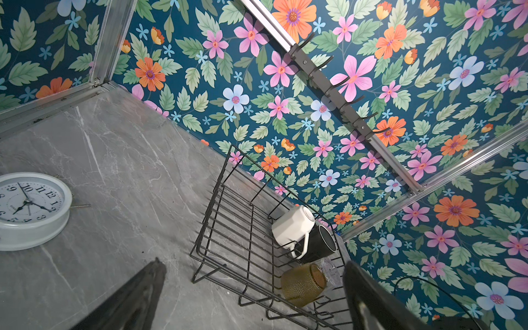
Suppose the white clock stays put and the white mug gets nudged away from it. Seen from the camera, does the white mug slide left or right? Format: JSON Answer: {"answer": "right"}
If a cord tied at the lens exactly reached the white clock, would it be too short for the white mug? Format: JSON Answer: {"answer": "yes"}
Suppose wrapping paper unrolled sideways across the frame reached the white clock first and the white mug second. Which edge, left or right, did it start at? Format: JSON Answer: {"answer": "left"}
